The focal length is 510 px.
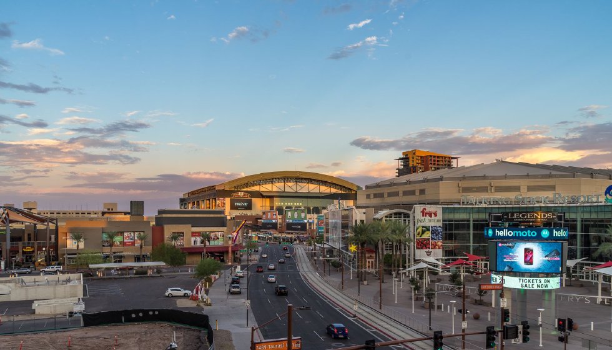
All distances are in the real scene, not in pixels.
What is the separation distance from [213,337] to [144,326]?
555 inches

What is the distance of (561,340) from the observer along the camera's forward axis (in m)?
41.1

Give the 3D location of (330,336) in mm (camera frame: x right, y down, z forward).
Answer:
(2604, 17043, 54156)

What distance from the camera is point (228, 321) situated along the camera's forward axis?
206 feet

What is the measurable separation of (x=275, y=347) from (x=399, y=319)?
112 feet

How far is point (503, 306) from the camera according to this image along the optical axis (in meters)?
44.6

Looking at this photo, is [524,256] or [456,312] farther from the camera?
[456,312]

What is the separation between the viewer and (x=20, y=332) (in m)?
58.5

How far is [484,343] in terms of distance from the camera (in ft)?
168

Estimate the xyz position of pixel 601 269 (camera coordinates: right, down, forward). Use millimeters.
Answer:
(42189, 13410, 73188)

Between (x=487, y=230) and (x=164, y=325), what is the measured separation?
1588 inches

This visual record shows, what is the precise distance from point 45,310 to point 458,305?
2289 inches

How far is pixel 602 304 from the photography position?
75.6 meters

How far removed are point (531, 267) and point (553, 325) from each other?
6.79m

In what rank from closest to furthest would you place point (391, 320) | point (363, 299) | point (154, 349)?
point (154, 349)
point (391, 320)
point (363, 299)

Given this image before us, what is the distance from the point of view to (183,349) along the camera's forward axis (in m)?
50.0

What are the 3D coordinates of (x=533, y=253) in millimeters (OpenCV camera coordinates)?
(25113, 8647, 56594)

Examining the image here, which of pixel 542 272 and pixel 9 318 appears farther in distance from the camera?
pixel 9 318

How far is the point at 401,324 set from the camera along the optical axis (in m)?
60.3

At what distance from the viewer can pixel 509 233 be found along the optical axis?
58656 mm

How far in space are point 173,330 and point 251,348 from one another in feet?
98.5

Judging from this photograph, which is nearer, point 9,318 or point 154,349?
point 154,349

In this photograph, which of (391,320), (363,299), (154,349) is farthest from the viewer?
(363,299)
